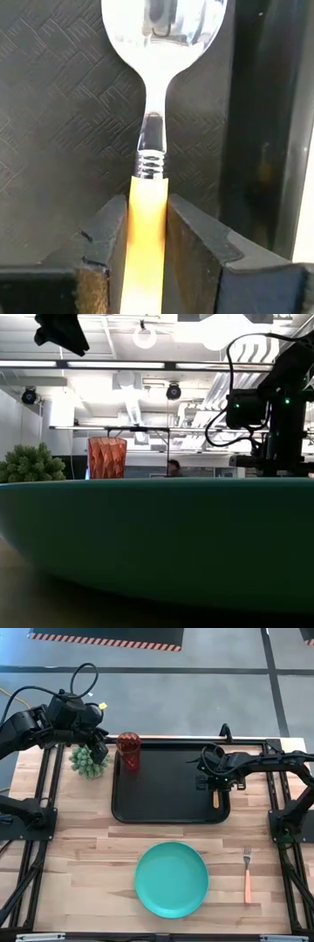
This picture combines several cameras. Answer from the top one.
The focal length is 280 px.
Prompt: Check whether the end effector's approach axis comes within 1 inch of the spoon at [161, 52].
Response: No.

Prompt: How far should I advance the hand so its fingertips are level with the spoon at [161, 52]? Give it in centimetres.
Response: About 0.9 centimetres.

